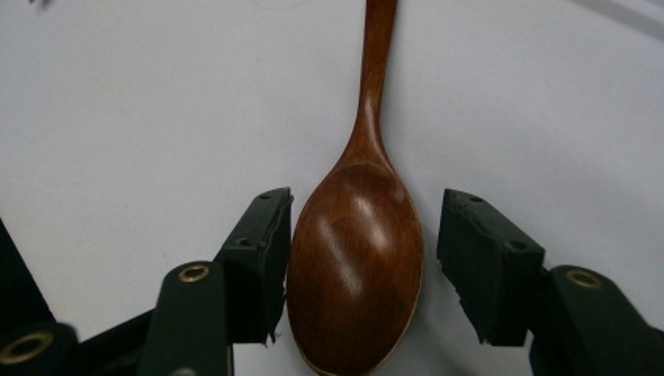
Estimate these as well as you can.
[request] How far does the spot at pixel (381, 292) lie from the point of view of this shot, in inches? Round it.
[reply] 3 inches.
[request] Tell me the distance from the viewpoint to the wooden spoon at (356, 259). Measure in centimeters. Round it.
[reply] 8 centimeters.
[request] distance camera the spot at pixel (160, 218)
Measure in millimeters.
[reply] 132 millimeters.
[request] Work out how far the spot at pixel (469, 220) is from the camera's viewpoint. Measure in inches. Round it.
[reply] 3 inches.
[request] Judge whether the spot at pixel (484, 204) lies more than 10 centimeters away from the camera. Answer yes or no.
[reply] No.
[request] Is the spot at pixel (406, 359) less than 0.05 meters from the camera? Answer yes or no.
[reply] No.
